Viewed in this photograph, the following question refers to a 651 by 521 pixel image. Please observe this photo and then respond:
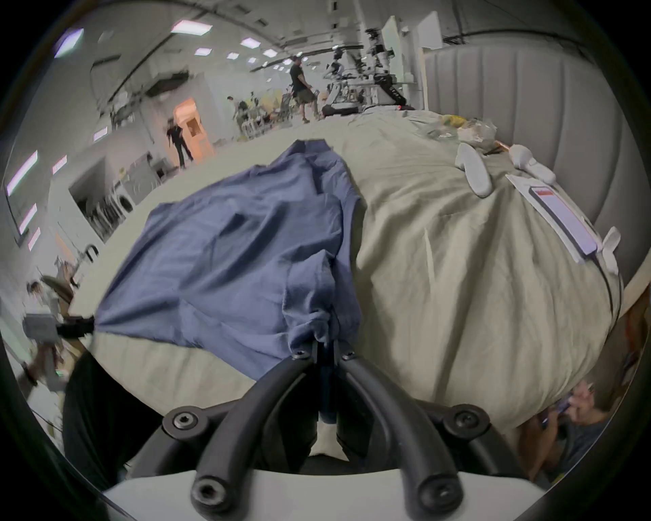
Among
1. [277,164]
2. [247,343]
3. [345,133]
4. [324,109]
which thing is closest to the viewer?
[247,343]

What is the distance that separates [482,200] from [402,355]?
24.4 cm

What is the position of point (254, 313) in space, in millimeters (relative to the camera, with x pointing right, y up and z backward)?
(-60, -45, -151)

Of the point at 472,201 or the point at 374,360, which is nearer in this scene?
the point at 374,360

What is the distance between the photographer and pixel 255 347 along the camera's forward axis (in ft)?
0.430

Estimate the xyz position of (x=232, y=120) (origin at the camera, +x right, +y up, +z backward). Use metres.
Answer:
(-3.181, 4.775, -4.916)

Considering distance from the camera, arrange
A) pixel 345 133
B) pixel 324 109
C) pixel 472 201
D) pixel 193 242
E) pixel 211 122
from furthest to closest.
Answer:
pixel 211 122 > pixel 324 109 > pixel 345 133 > pixel 193 242 > pixel 472 201

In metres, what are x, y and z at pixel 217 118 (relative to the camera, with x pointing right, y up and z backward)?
(-3.711, 4.899, -4.729)

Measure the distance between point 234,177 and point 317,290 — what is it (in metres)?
0.420

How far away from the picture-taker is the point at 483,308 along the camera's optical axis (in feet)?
0.393

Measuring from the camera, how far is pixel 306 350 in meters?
0.090

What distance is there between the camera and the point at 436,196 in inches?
8.86

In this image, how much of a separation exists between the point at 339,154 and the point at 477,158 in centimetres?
28.3

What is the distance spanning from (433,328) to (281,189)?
0.288 meters

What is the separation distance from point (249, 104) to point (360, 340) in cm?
680.5

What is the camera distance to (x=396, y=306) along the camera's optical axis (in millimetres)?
144

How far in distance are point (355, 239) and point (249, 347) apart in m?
0.146

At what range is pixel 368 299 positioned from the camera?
15.4 cm

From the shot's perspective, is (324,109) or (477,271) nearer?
(477,271)

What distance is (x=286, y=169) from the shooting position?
33.9 centimetres

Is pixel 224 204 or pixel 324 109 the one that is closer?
pixel 224 204

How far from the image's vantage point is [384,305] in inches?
5.79

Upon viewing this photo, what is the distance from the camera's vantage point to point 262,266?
196 millimetres
